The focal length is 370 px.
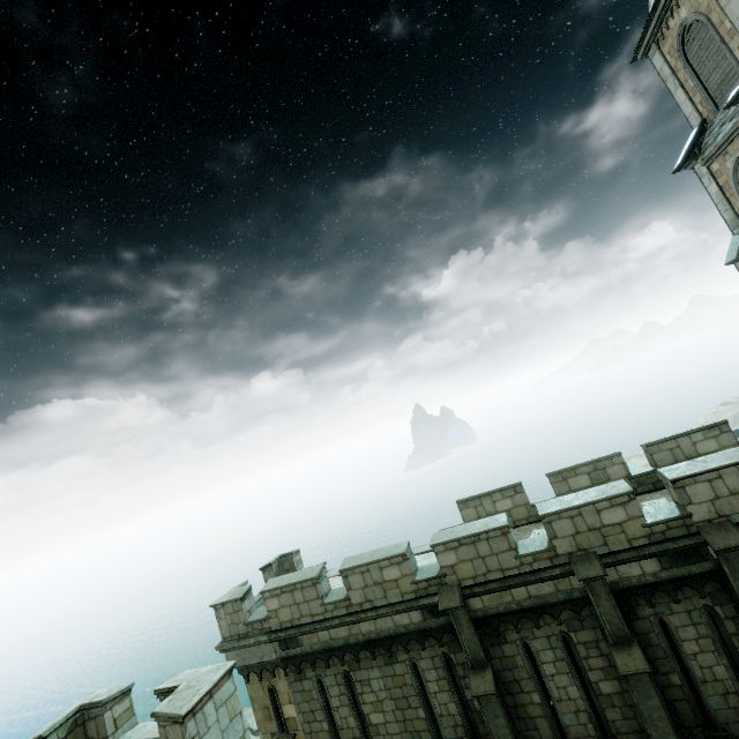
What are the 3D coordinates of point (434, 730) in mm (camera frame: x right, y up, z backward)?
(1817, -10048, -10289)

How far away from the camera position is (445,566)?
10148mm

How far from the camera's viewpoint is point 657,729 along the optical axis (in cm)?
816

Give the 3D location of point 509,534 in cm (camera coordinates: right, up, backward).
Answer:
(368, -431, -968)

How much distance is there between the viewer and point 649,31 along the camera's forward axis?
16.5 meters

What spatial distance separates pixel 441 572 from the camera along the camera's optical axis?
10203 mm

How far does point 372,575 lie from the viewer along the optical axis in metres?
10.8

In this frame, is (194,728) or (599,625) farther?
(599,625)

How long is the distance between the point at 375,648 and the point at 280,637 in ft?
10.2

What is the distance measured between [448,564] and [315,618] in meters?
4.61

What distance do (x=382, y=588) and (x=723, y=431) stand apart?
1111 cm

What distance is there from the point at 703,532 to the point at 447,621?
648 centimetres

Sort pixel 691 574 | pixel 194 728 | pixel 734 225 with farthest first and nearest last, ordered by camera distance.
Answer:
pixel 734 225 → pixel 691 574 → pixel 194 728

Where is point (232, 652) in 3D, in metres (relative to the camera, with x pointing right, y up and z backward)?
(-4.54, -9.41, -12.27)

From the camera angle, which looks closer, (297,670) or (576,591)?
(576,591)

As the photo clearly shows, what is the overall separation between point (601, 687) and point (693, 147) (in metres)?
20.7

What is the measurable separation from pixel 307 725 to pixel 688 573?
38.2ft

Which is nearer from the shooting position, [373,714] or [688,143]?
[373,714]

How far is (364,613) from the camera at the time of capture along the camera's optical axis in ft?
35.1

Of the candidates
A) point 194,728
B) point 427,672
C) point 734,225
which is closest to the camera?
point 194,728

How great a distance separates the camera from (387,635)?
10562 millimetres

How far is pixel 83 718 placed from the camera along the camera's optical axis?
738 centimetres

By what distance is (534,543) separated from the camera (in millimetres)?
9727
